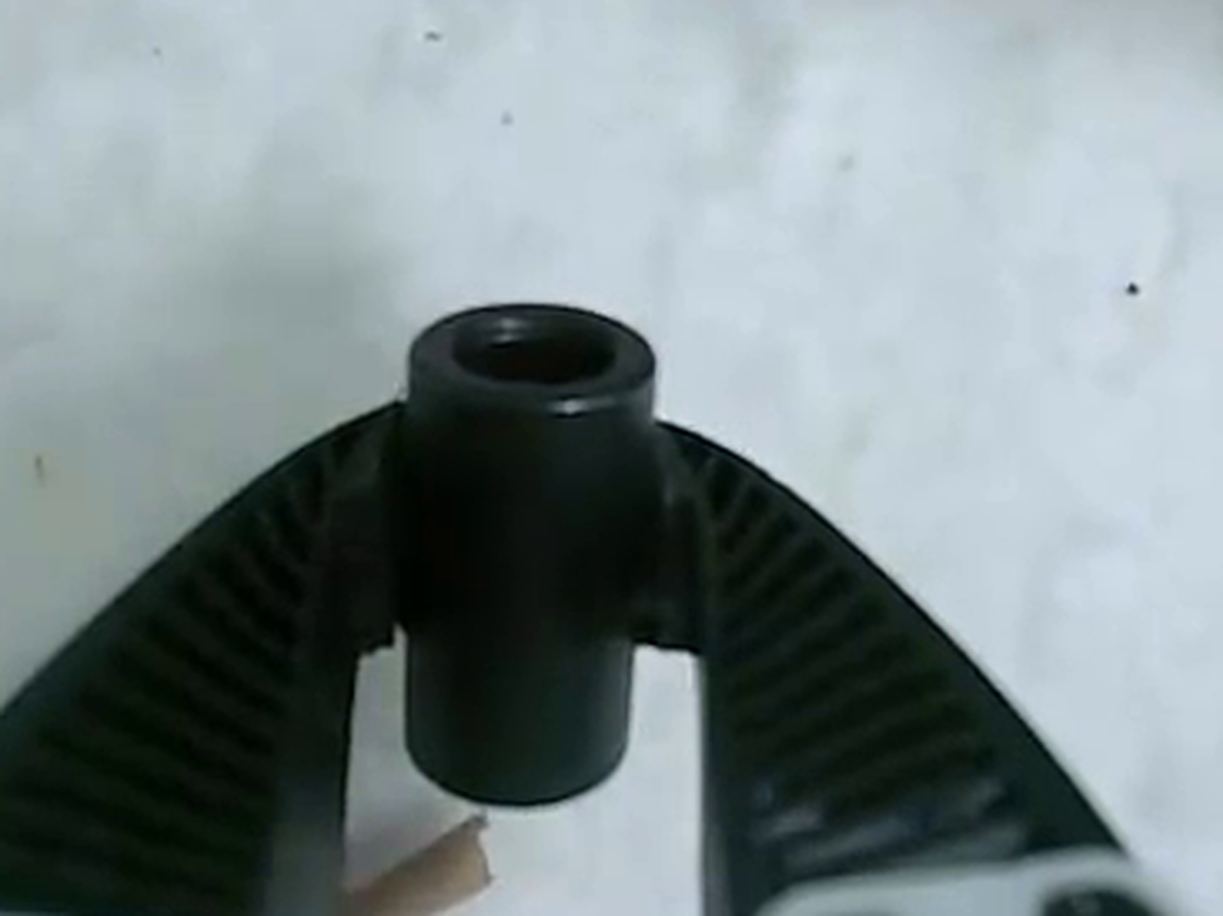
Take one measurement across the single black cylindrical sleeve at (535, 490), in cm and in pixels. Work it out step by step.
True size ≈ 4.0 cm
Opposite edges: (530, 804), (539, 306)
Apparent size = √((539 − 530)² + (804 − 306)²) = 498 px
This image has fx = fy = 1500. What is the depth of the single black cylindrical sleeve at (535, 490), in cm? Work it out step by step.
Distance from the camera = focal length × true size ÷ apparent size = 1500 × 4.0 ÷ 498 = 12.0 cm
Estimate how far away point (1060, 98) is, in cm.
15.7
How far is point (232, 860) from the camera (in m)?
0.08
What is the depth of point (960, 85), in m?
0.15
